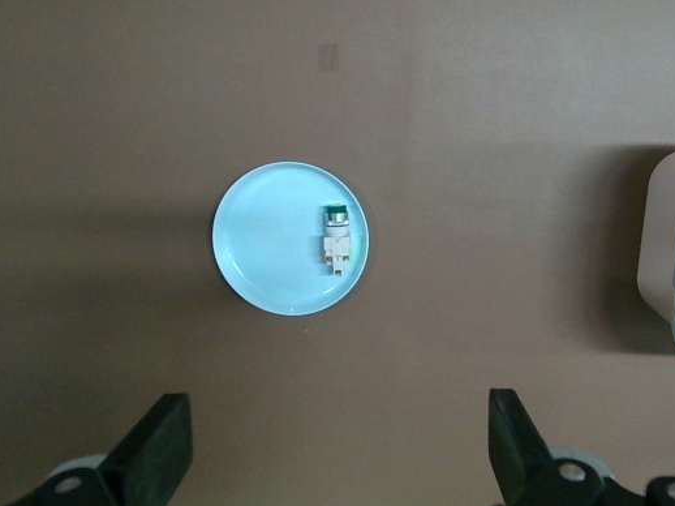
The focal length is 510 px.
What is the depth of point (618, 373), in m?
0.632
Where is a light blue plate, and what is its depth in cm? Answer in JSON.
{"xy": [270, 215], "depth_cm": 60.6}
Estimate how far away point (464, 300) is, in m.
0.622
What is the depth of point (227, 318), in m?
0.632
